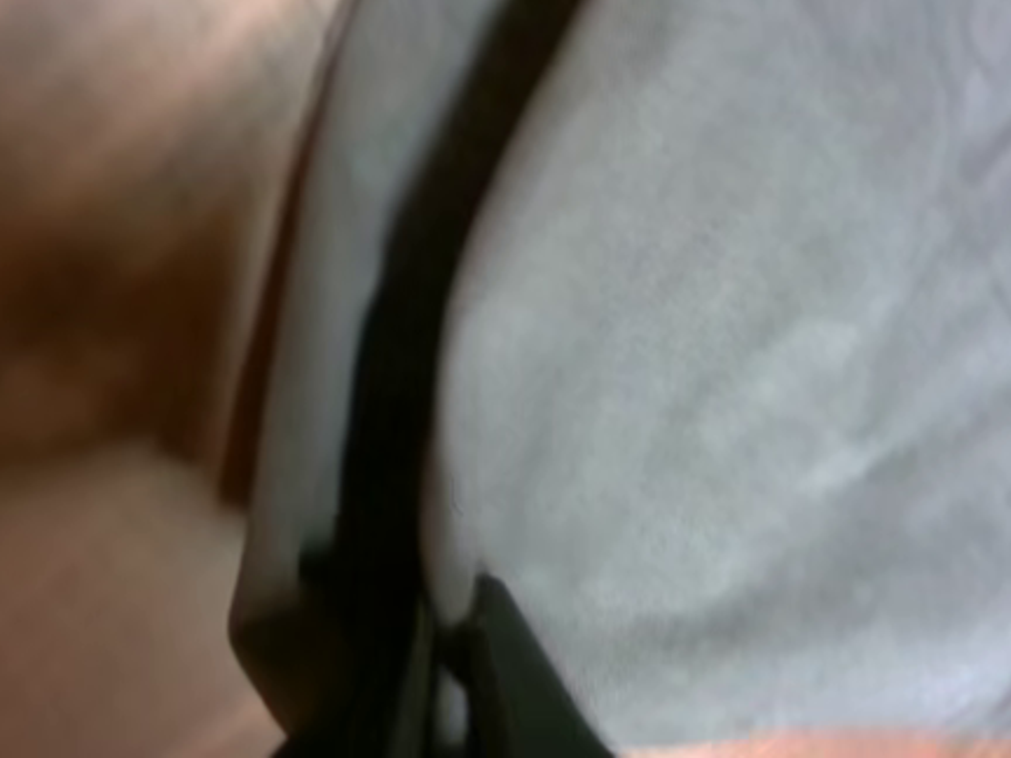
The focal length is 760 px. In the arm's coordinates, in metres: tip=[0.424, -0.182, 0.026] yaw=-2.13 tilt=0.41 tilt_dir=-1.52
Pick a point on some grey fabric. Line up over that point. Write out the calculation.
Grey fabric: pixel (815, 476)
Going straight down, the gripper lands at: (389, 517)
Offset right in the picture ≈ 0.092 m
Offset up in the picture ≈ -0.007 m, after correcting for the viewing angle (in raw pixels, the point is above the landing spot)
Picture right, in the arm's axes = (cos(yaw), sin(yaw)) = (cos(-2.13), sin(-2.13)) = (-0.531, -0.848)
Picture up, in the arm's axes = (-sin(yaw), cos(yaw)) = (0.848, -0.531)
Move = offset right × picture right + offset up × picture up = 0.092 × (-0.531, -0.848) + (-0.007) × (0.848, -0.531) = (-0.055, -0.074) m
New position = tip + move = (0.424, -0.182) + (-0.055, -0.074) = (0.369, -0.256) m
Length of the move = √((-0.055)² + (-0.074)²) = 0.092 m
Lined up already (within 0.02 m)? 0.092 ≥ 0.02, so no
